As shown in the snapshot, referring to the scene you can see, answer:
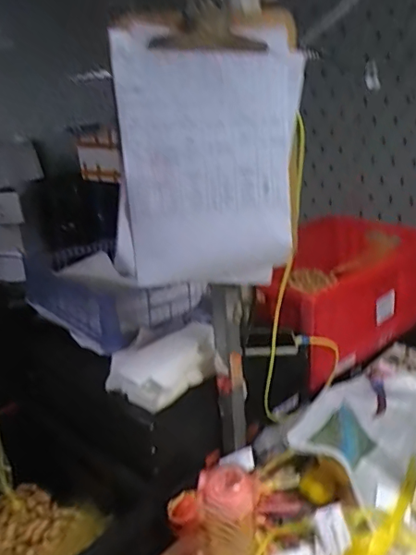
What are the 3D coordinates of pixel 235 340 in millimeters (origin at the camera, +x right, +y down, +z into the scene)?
(42, 97, 792)

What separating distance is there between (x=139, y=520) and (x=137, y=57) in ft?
2.023

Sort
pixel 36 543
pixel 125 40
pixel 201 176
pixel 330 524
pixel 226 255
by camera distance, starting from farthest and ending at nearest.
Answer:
pixel 36 543 > pixel 330 524 > pixel 226 255 > pixel 201 176 > pixel 125 40

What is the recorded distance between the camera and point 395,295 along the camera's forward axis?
1.240m

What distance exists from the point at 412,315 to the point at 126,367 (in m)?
0.784

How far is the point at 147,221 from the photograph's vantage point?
61.3 centimetres

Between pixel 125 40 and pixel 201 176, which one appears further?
pixel 201 176

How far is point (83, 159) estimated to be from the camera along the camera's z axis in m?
2.802

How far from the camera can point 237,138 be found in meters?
0.620

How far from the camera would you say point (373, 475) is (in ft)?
2.671

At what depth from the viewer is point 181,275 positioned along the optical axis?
695mm

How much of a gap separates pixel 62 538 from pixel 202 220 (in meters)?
0.587

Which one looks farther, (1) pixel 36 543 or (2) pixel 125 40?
(1) pixel 36 543

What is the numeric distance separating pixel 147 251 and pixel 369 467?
0.507 metres

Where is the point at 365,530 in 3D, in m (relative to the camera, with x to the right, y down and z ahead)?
(0.234, 0.377, 0.752)

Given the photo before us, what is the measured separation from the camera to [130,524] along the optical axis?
74.1 centimetres

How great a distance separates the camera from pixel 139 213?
23.91 inches

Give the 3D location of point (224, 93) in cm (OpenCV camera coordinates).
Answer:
(1.9, -21.0, 59.9)

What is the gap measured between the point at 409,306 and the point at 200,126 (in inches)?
34.35

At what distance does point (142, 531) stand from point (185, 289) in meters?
0.428

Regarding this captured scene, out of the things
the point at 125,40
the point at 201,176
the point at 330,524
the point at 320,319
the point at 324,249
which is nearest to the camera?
the point at 125,40

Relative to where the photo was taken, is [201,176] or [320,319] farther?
[320,319]

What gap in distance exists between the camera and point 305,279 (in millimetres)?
1411
